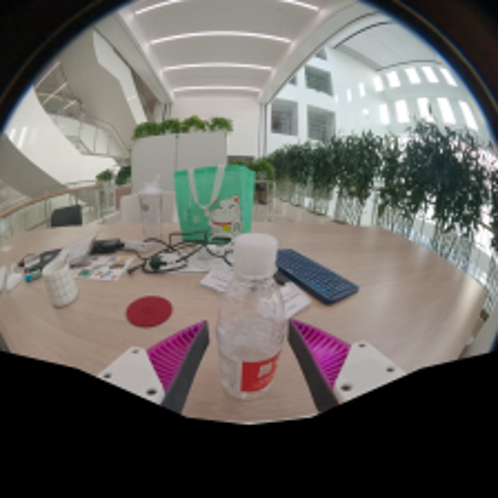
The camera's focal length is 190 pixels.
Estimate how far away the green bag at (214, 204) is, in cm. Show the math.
Real size ~ 21.9 cm
Endpoints: (214, 167), (214, 236)
Size in the image = 236 - 167 = 69 px
Depth = focal length * real size / size in the image = 190 * 21.9 / 69 = 60.3 cm
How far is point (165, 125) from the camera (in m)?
2.416
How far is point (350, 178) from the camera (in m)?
2.501
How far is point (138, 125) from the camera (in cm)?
227.8
